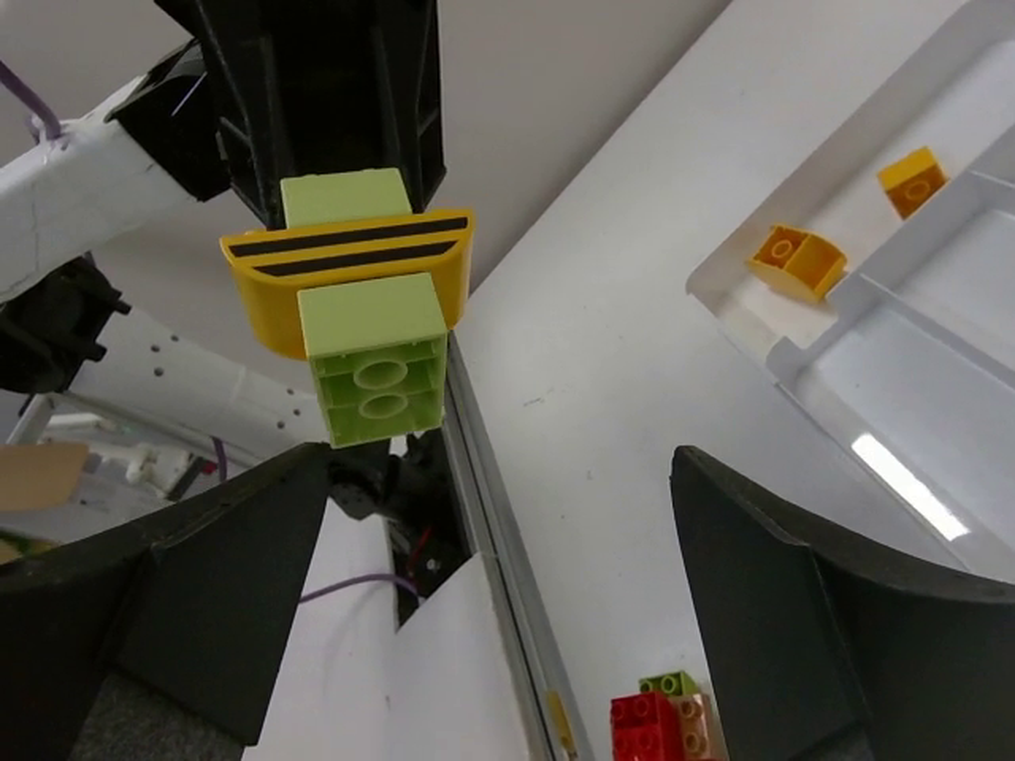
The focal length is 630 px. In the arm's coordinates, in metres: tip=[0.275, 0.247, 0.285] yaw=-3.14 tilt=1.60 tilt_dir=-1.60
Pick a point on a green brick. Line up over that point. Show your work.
Green brick: pixel (375, 333)
Going straight down, the gripper lands at: (898, 696)
Gap right in the picture ≈ -0.003 m
Gap up in the picture ≈ 0.016 m
Picture right, in the arm's axes = (cos(yaw), sin(yaw)) = (cos(-3.14), sin(-3.14)) = (-1.000, -0.002)
Picture up, in the arm's axes = (-sin(yaw), cos(yaw)) = (0.002, -1.000)
Move = gap right × picture right + gap up × picture up = -0.003 × (-1.000, -0.002) + 0.016 × (0.002, -1.000) = (0.003, -0.016) m
Goal = tip + move = (0.275, 0.247) + (0.003, -0.016) = (0.278, 0.231) m
Distance to move = √(0.003² + (-0.016)²) = 0.016 m
Lined up before moving (within 0.02 m)? 0.016 < 0.02, so yes
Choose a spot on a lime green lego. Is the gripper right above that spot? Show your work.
Lime green lego: pixel (314, 198)
Going straight down, the gripper lands at: (898, 696)
Gap right in the picture ≈ -0.012 m
Gap up in the picture ≈ 0.057 m
Picture right, in the arm's axes = (cos(yaw), sin(yaw)) = (cos(-3.14), sin(-3.14)) = (-1.000, -0.002)
Picture up, in the arm's axes = (-sin(yaw), cos(yaw)) = (0.002, -1.000)
Move = gap right × picture right + gap up × picture up = -0.012 × (-1.000, -0.002) + 0.057 × (0.002, -1.000) = (0.012, -0.057) m
Goal = tip + move = (0.275, 0.247) + (0.012, -0.057) = (0.287, 0.190) m
Distance to move = √(0.012² + (-0.057)²) = 0.058 m
Lined up (within 0.02 m)? 0.058 ≥ 0.02, so no
